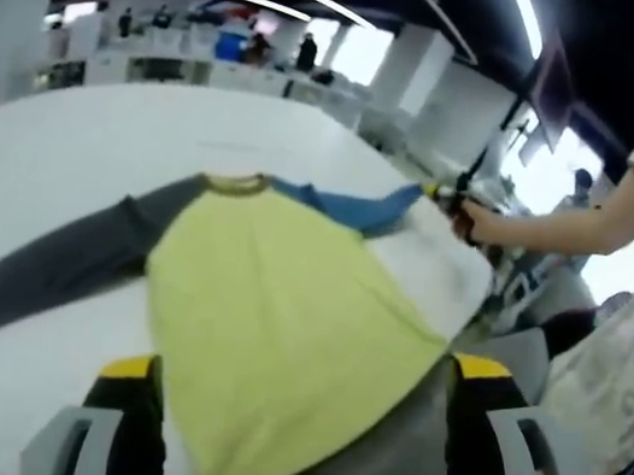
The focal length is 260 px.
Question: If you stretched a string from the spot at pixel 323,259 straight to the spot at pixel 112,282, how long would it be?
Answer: Approx. 11.3 inches

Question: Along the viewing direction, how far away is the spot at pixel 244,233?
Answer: Approx. 13.7 inches

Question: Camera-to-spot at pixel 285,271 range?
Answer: Approx. 13.0 inches

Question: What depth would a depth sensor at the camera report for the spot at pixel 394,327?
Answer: Approx. 13.3 inches

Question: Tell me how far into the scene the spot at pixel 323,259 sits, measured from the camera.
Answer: Approx. 14.9 inches

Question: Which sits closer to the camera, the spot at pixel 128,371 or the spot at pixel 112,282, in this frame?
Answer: The spot at pixel 128,371

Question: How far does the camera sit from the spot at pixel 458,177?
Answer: Approx. 37.5 inches

